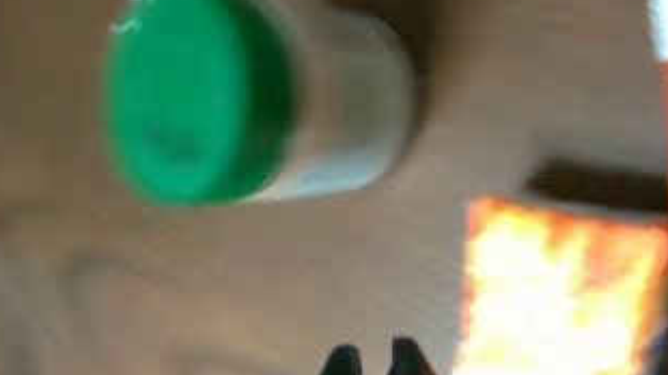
Where along the depth axis is the point at (638, 320), counting from the camera? -> 17.1 centimetres
How far away does the point at (223, 350) sit from the point where this was shot? -> 32.5 centimetres
Is distance camera to the point at (492, 229) smaller than 40 centimetres? Yes or no? -> yes
Tell me how far into the scene the point at (18, 279) sits, measured from the camera. -> 46.2 centimetres
